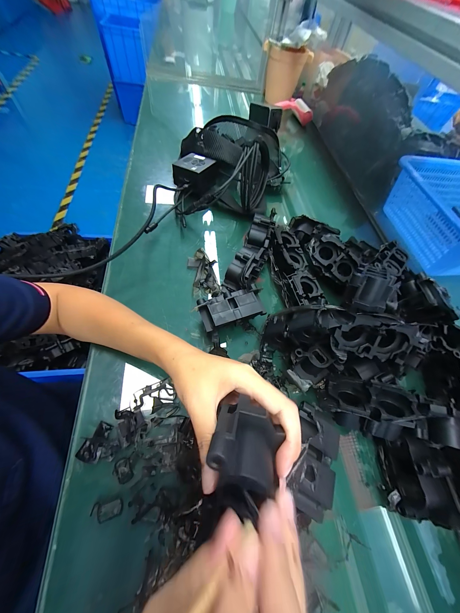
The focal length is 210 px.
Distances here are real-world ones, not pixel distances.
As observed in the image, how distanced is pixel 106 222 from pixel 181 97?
0.875m

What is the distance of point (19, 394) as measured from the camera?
221 millimetres

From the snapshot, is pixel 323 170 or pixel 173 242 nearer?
pixel 173 242

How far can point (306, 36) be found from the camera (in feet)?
2.526

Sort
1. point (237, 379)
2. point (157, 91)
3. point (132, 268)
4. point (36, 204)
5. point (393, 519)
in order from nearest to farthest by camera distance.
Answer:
1. point (237, 379)
2. point (132, 268)
3. point (393, 519)
4. point (157, 91)
5. point (36, 204)

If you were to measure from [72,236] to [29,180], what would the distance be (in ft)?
3.942

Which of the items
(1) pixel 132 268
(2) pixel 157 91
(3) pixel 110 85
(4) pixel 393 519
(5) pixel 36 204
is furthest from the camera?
(3) pixel 110 85

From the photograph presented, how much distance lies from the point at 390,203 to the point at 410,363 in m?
0.441

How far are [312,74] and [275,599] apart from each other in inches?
46.59

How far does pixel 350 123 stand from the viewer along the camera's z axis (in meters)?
0.666

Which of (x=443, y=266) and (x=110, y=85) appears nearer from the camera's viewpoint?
(x=443, y=266)

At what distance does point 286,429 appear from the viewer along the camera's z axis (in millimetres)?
142

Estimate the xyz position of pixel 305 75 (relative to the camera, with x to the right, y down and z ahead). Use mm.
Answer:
(272, -837, 762)

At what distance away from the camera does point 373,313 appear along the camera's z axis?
263 millimetres

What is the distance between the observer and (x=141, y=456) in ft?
0.826

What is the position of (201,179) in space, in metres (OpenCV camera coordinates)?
(-0.062, -0.281, 0.465)

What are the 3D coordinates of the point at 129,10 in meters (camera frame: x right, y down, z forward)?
(-0.712, -2.097, 1.487)

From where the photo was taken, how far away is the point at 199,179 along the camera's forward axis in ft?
1.518

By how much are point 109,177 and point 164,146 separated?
122.6 cm

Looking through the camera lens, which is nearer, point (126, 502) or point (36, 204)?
point (126, 502)

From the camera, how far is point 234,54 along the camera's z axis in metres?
1.720

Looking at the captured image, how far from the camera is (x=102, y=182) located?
1.499m

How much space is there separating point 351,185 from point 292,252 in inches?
15.74
